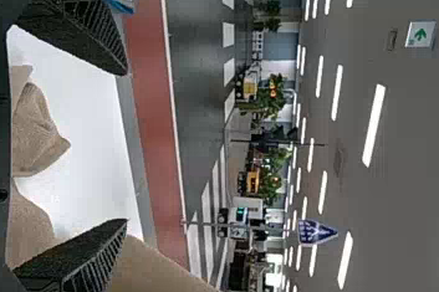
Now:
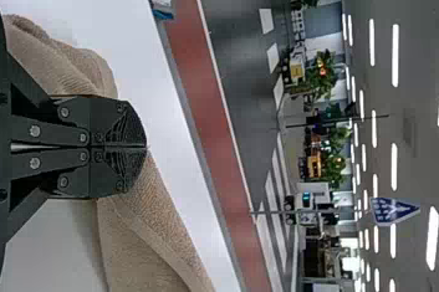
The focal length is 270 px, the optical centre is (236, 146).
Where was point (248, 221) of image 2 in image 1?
[178, 231]
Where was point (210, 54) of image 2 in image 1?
[166, 56]
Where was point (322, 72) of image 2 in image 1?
[272, 94]
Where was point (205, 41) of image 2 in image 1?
[163, 42]
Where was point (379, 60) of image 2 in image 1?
[323, 93]
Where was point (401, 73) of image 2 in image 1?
[339, 110]
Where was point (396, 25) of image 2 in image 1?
[340, 66]
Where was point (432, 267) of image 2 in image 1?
[341, 287]
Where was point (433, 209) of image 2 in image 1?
[349, 235]
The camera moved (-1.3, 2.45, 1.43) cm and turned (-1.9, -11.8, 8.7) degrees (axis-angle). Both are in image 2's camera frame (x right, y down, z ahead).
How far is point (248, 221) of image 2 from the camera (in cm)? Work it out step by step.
Match in image 1: (178, 231)
Lens distortion: small
Corrected for the turn = (178, 231) rotated by (1.9, 11.8, -8.7) degrees = (247, 223)
Shift in y = 223 - 221 = 2 px, too small to triangulate
Estimated depth ≈ 362.9 cm
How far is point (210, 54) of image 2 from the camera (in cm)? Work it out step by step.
Match in image 1: (166, 56)
Lens distortion: small
Corrected for the turn = (166, 56) rotated by (1.9, 11.8, -8.7) degrees = (209, 57)
Shift in y = 57 - 54 = 3 px, too small to triangulate
Estimated depth ≈ 293.1 cm
